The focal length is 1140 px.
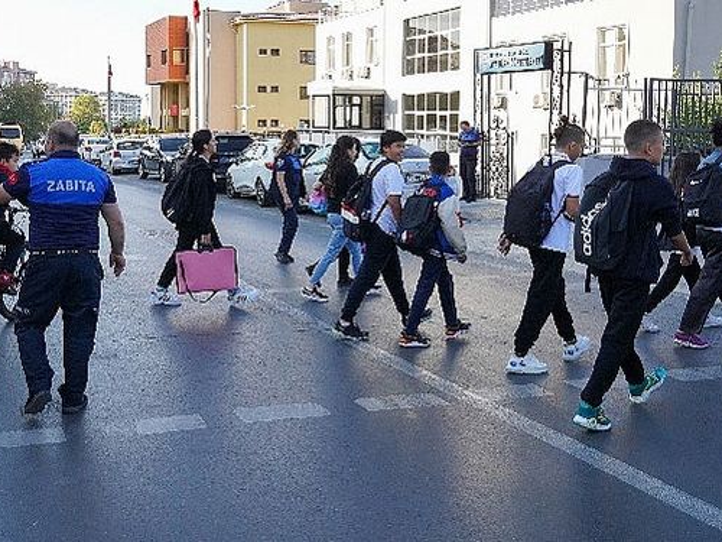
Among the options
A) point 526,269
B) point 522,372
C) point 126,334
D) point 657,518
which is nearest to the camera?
point 657,518

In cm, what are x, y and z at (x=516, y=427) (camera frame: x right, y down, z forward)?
(92, 93, 683)

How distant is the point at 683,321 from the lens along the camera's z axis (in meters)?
9.38

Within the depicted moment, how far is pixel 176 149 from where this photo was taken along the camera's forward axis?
125 ft

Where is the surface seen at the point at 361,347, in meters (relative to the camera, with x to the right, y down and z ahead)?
(0.01, 0.62, 9.23)

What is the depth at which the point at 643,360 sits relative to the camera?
8.93 meters

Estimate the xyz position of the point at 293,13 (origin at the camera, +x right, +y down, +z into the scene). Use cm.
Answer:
(-424, -1624, 7209)

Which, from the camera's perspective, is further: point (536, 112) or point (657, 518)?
point (536, 112)

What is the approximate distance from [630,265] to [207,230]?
5.45m

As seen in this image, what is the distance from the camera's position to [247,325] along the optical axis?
10177 mm

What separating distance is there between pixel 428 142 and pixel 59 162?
3057cm

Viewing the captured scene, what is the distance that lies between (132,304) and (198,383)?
365 cm

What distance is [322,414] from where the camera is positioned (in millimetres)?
7078

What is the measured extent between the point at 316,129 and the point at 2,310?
36.7m

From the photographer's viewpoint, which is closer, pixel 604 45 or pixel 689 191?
pixel 689 191

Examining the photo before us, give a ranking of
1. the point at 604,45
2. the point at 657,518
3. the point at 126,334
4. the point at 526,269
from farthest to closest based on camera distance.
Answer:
the point at 604,45
the point at 526,269
the point at 126,334
the point at 657,518

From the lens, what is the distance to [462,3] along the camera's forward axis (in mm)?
36365

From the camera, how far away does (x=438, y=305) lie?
38.2 ft

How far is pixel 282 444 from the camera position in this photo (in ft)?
21.0

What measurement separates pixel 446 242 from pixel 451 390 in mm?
1683

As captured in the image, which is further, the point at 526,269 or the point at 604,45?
the point at 604,45

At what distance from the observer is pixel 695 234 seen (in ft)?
31.4

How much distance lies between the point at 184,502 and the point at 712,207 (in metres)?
5.45
